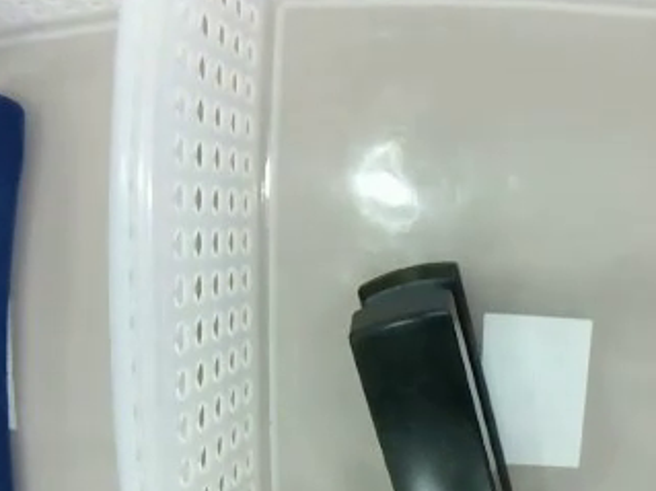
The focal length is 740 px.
[request] Do you think the small white label at <535, 389> or the black stapler at <445, 455> is closer to the camera?
(A) the small white label (B) the black stapler
[reply] B
[request] Report the depth value at the point at <519, 214>.
(A) 5.1 inches (B) 9.1 inches
[reply] B
[request] Let me know the depth of the point at <247, 411>.
(A) 0.9 inches (B) 4.3 inches (C) 2.0 inches (D) 9.3 inches
[reply] D
[request] Along the viewing direction, how far away is the point at <418, 126>?
(A) 38.2 inches (B) 18.9 inches (C) 9.4 inches
[reply] C
[request] From the small white label at <535, 389>, how far is the black stapler at <445, 455>?
(A) 2.2 inches (B) 3.2 inches (C) 1.5 inches (D) 4.7 inches
[reply] A
[request] At what distance from the camera does the point at <541, 220> appear?
(A) 9.1 inches (B) 16.9 inches (C) 31.6 inches
[reply] A
[request] Please report the distance between the lens and the point at <601, 268>.
(A) 5.1 inches (B) 8.9 inches
[reply] B
